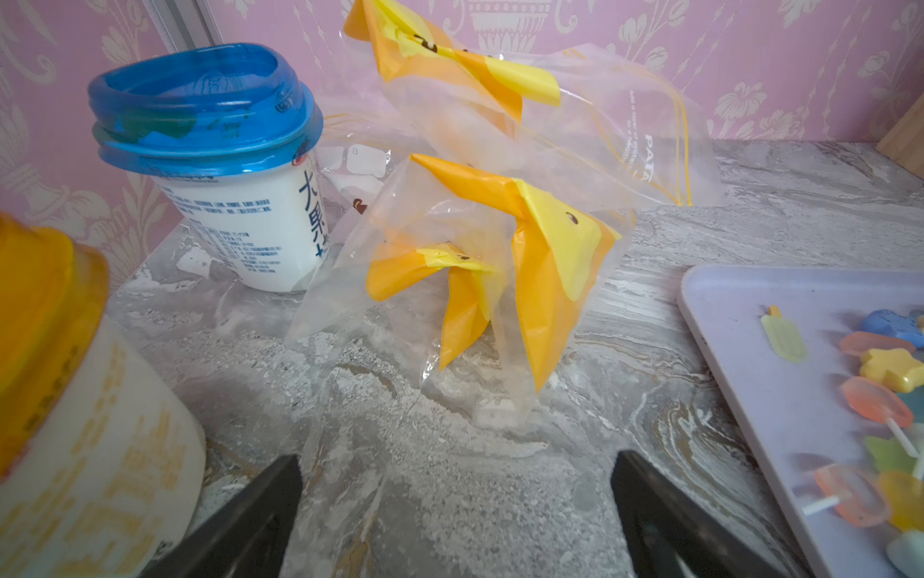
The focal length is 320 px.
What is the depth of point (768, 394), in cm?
16.9
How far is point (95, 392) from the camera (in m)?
0.093
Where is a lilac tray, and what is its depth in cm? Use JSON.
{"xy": [803, 430], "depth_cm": 15.7}
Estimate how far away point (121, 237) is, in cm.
28.2
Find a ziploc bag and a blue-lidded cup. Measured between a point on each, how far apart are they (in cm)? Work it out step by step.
Ziploc bag: pixel (467, 249), depth ≈ 15.2 cm
Blue-lidded cup: pixel (210, 119), depth ≈ 13.7 cm
Gap across the image ≈ 12.0 cm
Depth gap = 15.2 - 13.7 = 1.5 cm
Straight-line distance = √(gap across the image² + depth gap²) = √(12.0² + 1.5²) = 12.1 cm
